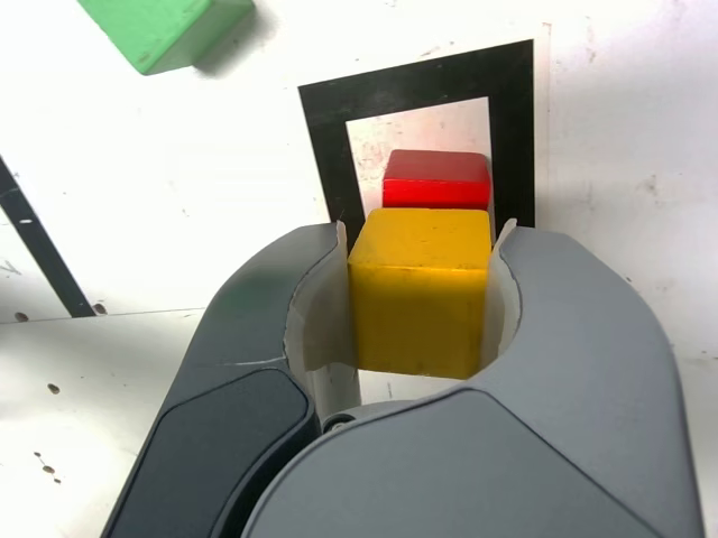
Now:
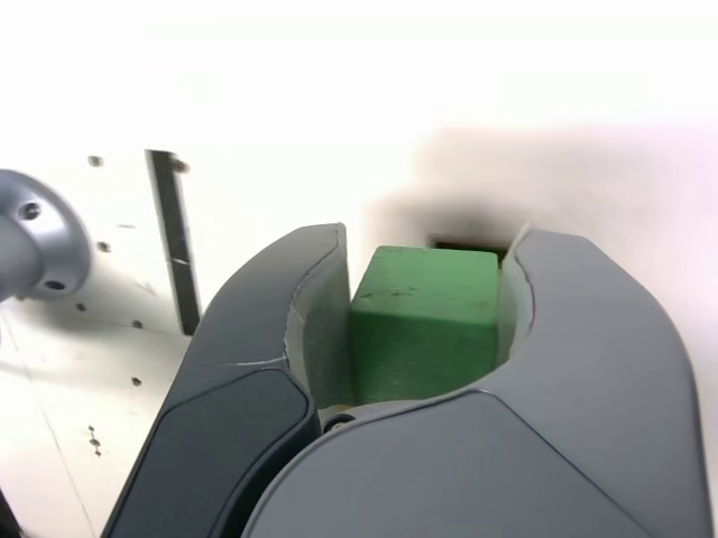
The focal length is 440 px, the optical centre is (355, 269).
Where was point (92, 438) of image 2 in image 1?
[44, 465]
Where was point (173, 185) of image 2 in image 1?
out of view
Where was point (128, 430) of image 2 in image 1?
[75, 449]
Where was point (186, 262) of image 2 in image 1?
[34, 219]
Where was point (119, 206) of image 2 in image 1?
out of view
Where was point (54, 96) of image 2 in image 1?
out of view
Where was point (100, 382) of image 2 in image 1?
[21, 399]
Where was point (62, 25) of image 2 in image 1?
out of view
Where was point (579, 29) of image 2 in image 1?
out of view
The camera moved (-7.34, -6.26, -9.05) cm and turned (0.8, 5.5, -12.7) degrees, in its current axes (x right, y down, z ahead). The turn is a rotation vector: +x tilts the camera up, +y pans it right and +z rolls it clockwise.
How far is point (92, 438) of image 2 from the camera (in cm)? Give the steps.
Same point in image 1: (44, 465)
Lens distortion: small
Without the rotation = (44, 465) rotated by (-0.8, -5.5, 12.7) degrees = (-67, 404)
Disparity in x = -67 − 92 = -159 px
Pixels from centre = -67 − 355 = -422 px
Depth = (focal length × move right − pixels from centre × move ahead) ÷ disparity = (440 × (-7.34) − (-422) × (-9.05)) ÷ (-159) = (-3229.6 − 3819.1) ÷ (-159) = -7048.7 ÷ (-159) = 44.3 cm
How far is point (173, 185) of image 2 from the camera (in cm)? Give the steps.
Same point in image 1: out of view, so can't triangulate
Depth by eye ≈ 29.6 cm
